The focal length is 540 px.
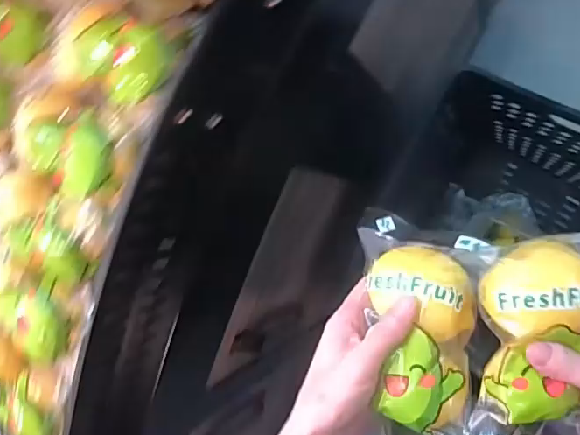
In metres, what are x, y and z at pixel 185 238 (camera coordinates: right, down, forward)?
(-0.098, 0.017, 0.499)

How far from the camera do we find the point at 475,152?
1118 millimetres

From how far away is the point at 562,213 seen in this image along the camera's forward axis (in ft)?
3.45

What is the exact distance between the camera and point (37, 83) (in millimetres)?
420

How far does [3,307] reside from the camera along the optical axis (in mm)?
424

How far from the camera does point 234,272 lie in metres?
0.59

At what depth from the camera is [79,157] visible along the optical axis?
0.39 m

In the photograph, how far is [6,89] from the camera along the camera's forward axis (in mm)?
412

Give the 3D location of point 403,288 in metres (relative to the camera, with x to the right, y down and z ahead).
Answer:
(0.072, 0.045, 0.336)

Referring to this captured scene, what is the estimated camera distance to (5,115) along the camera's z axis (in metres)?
0.41

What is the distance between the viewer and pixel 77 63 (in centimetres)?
39.0

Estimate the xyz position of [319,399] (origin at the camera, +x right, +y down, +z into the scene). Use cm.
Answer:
(1.8, 11.9, 34.0)
